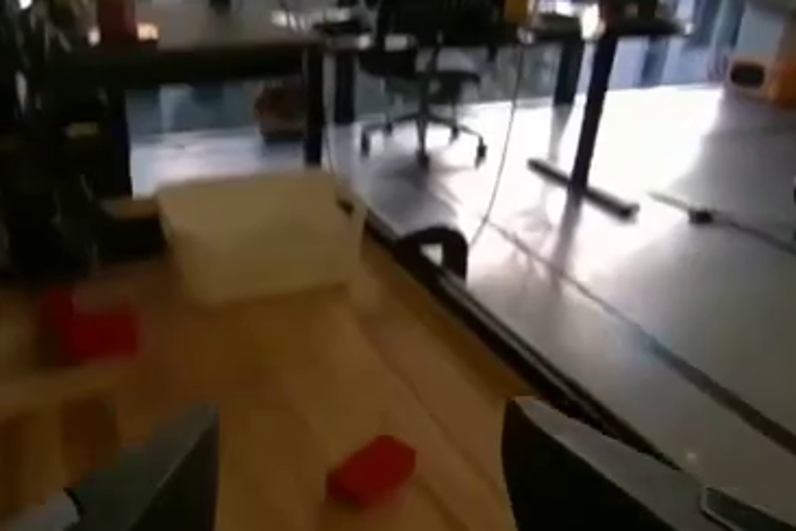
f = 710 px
what's the side-to-side gap from the fingers to the red block at 379,468
Roughly is fine.
Answer:
right: 40 mm
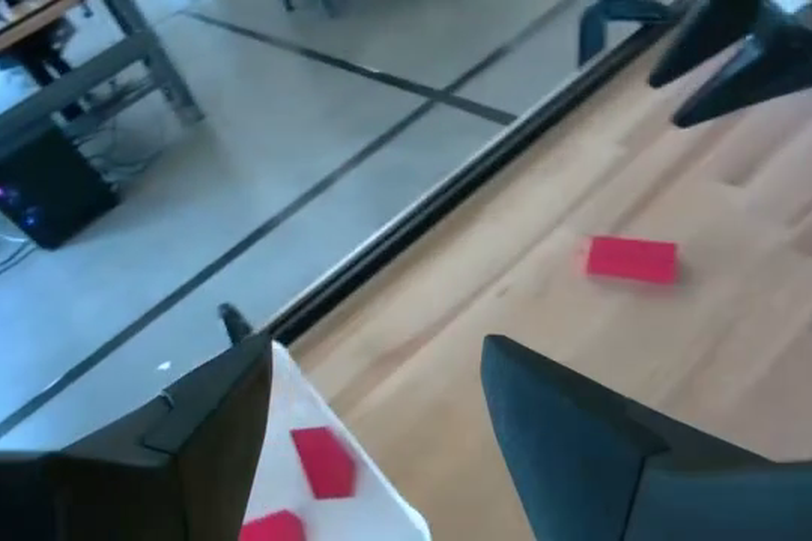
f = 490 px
what's the side-to-side gap from the fingers to the red block at 328,465
Roughly is fine.
Answer:
left: 19 mm
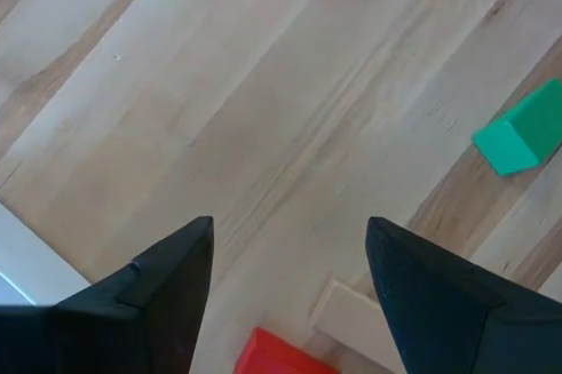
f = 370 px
what's the side-to-side gap from the fingers to the green block at 523,135
Roughly is fine.
Answer:
right: 136 mm
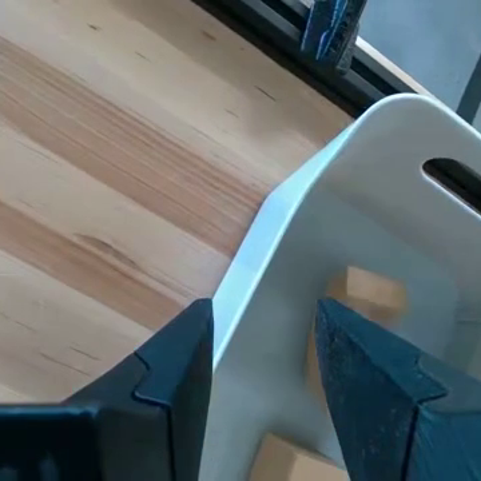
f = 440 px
what's the side-to-side gap from the fingers to the small plain-wood block at 277,454
Roughly is fine.
Answer:
right: 11 mm
